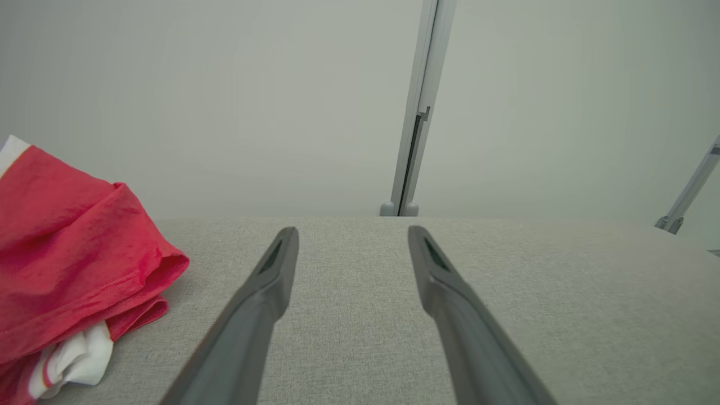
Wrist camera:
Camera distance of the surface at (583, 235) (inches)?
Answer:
~17.8 inches
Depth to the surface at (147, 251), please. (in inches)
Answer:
~9.5 inches
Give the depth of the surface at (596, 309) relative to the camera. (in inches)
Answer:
~11.3 inches
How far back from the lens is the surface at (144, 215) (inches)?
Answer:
~10.1 inches
